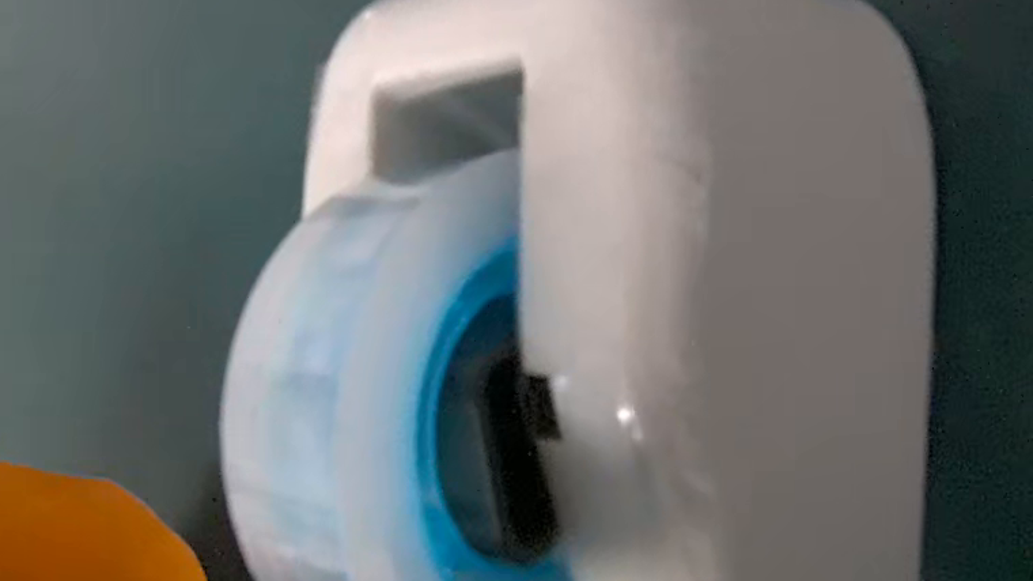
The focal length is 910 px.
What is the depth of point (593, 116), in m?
0.081
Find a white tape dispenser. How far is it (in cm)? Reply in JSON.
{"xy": [581, 380], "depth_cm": 8.2}
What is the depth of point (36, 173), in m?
0.314
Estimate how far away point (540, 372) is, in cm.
8.5
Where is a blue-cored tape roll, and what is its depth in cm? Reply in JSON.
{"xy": [381, 289], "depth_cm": 8.2}
